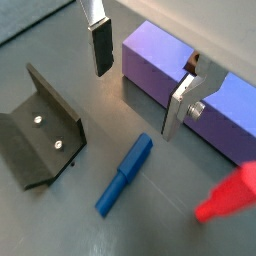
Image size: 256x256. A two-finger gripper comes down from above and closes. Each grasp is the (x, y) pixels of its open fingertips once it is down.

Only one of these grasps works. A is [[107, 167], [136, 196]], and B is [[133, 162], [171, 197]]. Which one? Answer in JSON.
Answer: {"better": "A", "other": "finger_hits_object"}

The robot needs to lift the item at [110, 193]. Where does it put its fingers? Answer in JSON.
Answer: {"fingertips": [[113, 162], [138, 188]]}

